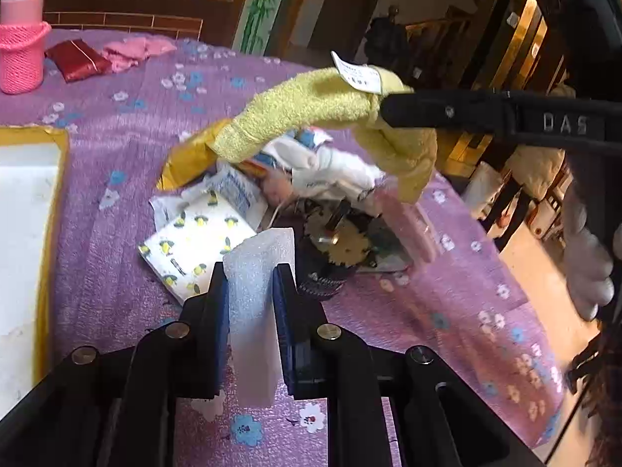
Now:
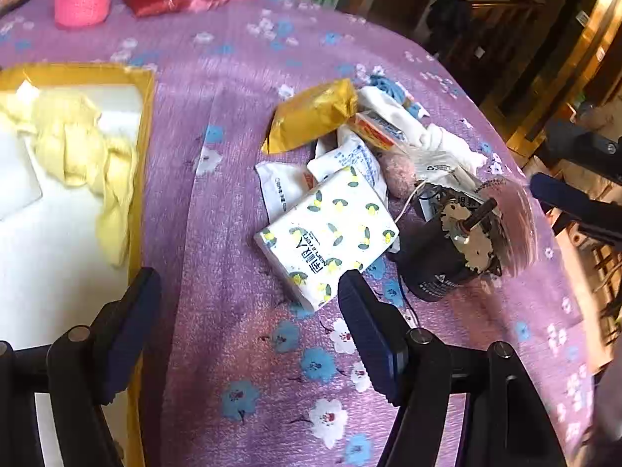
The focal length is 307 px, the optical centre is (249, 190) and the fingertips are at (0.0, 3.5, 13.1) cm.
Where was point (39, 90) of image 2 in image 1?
out of view
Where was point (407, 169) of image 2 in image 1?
[281, 189]
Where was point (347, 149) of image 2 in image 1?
[218, 177]
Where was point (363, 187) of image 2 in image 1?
[222, 206]
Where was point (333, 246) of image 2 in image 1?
[197, 253]
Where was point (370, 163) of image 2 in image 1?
[243, 187]
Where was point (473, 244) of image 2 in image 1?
[341, 244]
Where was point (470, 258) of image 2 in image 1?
[335, 256]
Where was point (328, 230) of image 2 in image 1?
[191, 240]
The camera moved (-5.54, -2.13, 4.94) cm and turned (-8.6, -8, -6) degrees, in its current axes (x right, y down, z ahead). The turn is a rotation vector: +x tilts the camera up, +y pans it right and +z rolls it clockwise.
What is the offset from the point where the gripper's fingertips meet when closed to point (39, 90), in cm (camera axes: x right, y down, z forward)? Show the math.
Match in image 1: out of view, so can't triangulate
Depth by eye ≈ 18.7 cm
Right of the camera ≈ -16.2 cm
Down from the camera ≈ -7.7 cm
Offset = (right, down, depth) - fingertips = (-16.2, -7.7, 18.7) - (0.0, 3.5, 13.1) = (-16.2, -11.2, 5.6) cm
Between the fingers? no
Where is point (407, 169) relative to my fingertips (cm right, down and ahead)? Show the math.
Match in image 1: (281, 189)
Lens distortion: too large to triangulate
Depth by eye ≈ 22.5 cm
Right of the camera ≈ 12.8 cm
Down from the camera ≈ -1.8 cm
Offset = (right, down, depth) - fingertips = (12.8, -1.8, 22.5) - (0.0, 3.5, 13.1) = (12.8, -5.3, 9.4) cm
Between the fingers? no
